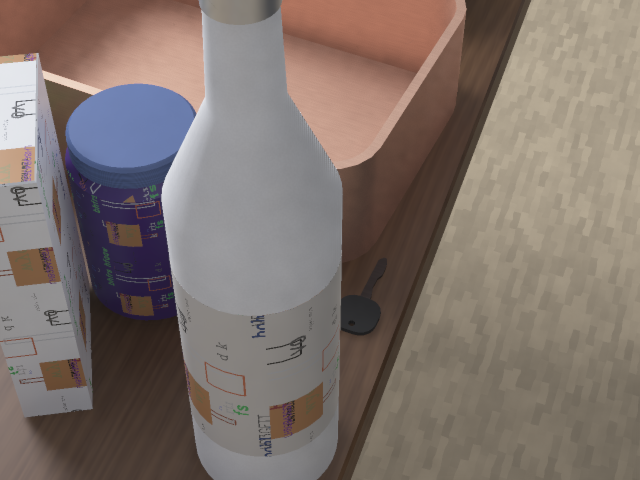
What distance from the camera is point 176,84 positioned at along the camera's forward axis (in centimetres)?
82.7

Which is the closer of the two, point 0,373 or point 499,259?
point 0,373

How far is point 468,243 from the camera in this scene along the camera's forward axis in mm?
1697

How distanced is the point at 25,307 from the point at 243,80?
0.205 meters

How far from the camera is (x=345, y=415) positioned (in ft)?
2.121

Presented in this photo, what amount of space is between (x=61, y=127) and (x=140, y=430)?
208mm

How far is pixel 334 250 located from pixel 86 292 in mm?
230

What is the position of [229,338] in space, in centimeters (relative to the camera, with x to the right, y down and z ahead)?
(-3.9, 4.3, 51.5)

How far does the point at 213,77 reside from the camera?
0.441 m

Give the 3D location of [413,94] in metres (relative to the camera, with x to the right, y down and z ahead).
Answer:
(0.055, -0.086, 0.703)

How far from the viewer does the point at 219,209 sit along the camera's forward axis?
46.8cm

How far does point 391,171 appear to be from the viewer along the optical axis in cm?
71.1

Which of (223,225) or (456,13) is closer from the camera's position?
(223,225)

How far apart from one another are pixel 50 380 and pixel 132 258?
3.05 inches

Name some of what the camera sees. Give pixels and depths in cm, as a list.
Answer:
- jar [126, 192]: 61.1 cm

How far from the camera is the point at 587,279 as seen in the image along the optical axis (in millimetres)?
1652

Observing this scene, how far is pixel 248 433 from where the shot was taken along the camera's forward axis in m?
0.568

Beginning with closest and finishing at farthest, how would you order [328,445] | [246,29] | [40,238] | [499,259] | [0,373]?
[246,29] → [40,238] → [328,445] → [0,373] → [499,259]
